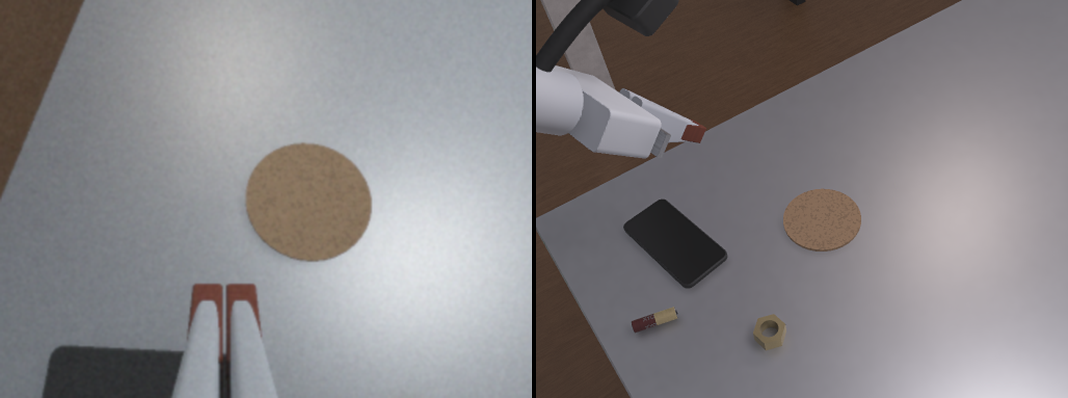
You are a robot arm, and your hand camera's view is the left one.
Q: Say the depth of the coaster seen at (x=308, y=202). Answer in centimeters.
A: approximately 36.3 centimeters
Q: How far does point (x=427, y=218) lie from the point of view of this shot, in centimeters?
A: approximately 37.1 centimeters
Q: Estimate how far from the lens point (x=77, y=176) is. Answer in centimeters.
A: approximately 36.0 centimeters
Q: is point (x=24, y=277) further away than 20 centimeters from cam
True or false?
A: true
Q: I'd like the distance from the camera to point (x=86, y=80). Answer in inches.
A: approximately 15.6 inches
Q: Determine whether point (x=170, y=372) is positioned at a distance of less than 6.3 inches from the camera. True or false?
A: false
